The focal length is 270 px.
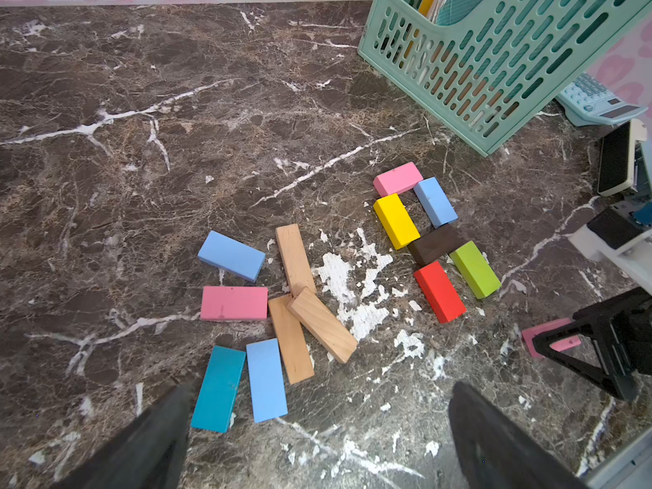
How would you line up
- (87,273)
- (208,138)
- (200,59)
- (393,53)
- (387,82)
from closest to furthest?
(87,273), (208,138), (200,59), (393,53), (387,82)

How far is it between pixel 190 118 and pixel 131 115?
6.5 cm

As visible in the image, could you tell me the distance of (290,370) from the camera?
0.820ft

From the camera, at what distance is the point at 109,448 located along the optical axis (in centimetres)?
6.4

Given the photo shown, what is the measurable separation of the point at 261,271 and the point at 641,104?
2.384 feet

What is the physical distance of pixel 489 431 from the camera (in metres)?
0.076

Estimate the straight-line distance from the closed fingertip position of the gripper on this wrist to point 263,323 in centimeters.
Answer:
18.9

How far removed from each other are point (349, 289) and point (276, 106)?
0.819 feet

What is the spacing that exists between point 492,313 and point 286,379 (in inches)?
9.82

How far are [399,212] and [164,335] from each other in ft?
0.910

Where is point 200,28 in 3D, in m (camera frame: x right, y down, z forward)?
(-0.182, -0.294, 0.391)

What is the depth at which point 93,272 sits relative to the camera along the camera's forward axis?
0.836 feet

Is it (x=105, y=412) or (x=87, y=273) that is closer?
(x=105, y=412)

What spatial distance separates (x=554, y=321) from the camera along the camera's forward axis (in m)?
0.340

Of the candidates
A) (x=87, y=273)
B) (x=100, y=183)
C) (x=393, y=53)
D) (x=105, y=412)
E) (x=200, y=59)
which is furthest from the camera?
(x=393, y=53)

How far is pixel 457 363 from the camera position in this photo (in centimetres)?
29.9

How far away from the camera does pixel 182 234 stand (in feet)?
0.935

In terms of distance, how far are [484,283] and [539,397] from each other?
12.7 cm

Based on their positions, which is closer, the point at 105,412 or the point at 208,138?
the point at 105,412

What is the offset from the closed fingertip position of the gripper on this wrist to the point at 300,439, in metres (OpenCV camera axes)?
(-0.021, 0.113, 0.150)

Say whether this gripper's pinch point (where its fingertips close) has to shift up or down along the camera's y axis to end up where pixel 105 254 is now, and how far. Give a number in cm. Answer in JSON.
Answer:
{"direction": "up", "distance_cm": 4.1}

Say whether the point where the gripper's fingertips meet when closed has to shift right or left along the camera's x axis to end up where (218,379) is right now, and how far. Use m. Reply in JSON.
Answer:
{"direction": "left", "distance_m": 0.092}

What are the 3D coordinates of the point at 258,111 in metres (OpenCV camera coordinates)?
(-0.091, -0.166, 0.361)

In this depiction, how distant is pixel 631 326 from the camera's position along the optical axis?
0.236m

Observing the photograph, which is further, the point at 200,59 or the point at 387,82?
the point at 387,82

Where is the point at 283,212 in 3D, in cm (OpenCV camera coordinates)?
(-5.1, -3.6, 31.8)

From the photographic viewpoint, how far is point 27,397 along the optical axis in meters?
0.214
